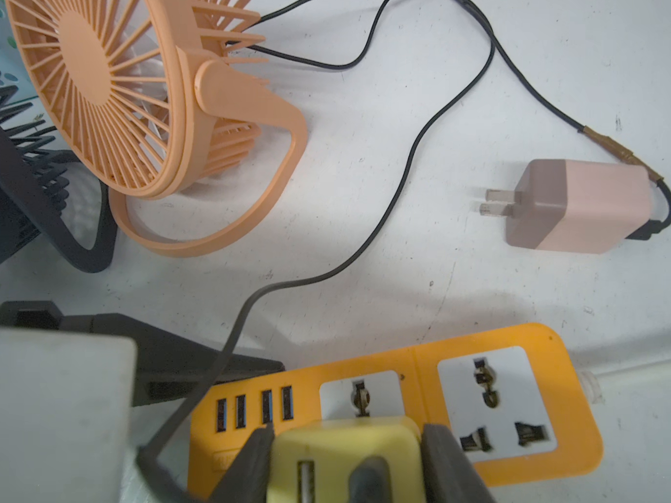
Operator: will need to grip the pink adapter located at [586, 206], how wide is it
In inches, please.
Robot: Somewhere near 1.6 inches.
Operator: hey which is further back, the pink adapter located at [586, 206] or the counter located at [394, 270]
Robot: The counter, by depth.
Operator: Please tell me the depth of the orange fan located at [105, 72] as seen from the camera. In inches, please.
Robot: 6.0 inches from the camera.
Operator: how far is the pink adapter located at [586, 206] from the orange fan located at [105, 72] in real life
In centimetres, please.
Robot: It comes to 22.5 centimetres.
